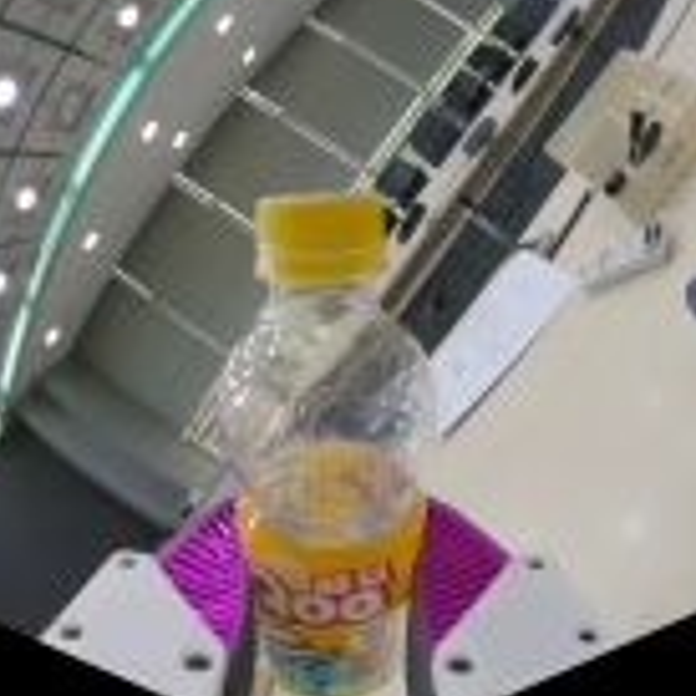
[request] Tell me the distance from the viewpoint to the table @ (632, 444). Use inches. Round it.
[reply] 12 inches.
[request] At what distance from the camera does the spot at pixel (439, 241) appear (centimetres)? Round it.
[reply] 176 centimetres.
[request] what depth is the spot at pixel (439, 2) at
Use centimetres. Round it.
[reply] 472 centimetres.
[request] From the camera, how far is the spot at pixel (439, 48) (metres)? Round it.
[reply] 4.90 metres.
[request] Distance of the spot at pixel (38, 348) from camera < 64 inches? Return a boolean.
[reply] False
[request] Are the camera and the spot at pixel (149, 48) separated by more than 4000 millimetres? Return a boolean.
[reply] False
